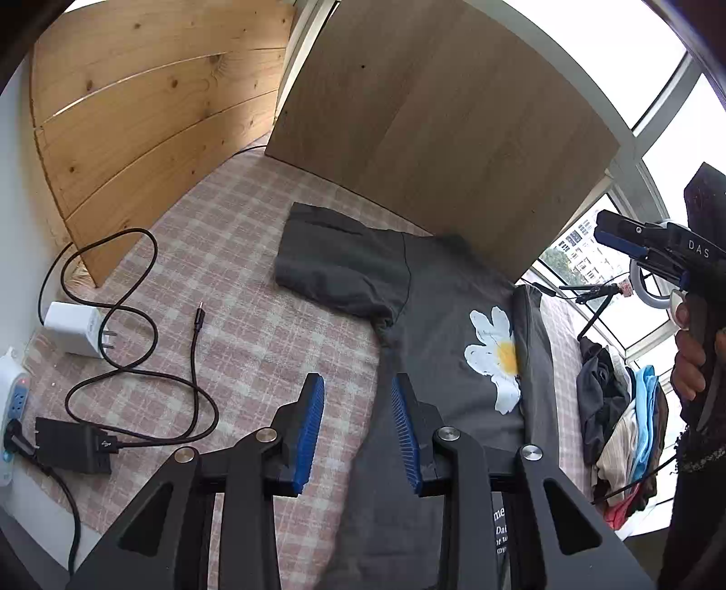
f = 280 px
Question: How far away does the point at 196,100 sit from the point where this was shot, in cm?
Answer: 25.7 cm

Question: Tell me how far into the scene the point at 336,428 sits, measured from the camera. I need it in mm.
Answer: 253 mm

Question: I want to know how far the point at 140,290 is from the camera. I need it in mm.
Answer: 220 mm

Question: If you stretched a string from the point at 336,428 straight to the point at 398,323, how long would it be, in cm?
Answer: 14.8 cm

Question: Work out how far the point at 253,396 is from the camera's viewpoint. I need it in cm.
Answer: 23.0 cm

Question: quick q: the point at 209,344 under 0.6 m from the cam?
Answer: yes

